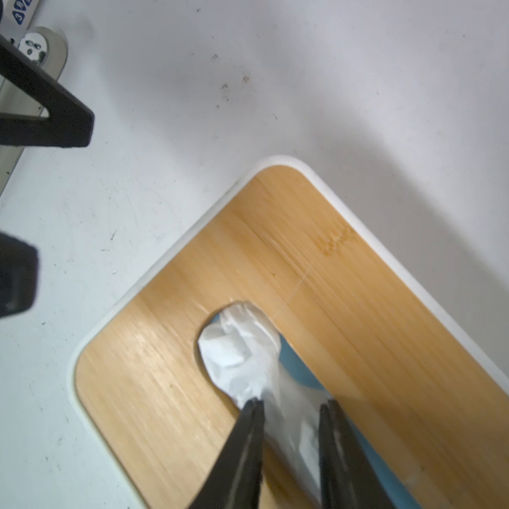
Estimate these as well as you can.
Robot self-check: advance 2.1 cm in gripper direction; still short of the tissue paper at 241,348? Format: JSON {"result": false}
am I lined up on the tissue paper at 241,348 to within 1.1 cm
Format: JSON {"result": false}
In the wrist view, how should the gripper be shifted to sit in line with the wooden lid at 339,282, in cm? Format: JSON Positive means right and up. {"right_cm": 1.7, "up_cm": 3.7}
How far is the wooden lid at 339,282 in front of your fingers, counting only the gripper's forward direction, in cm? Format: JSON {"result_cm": 1.8}
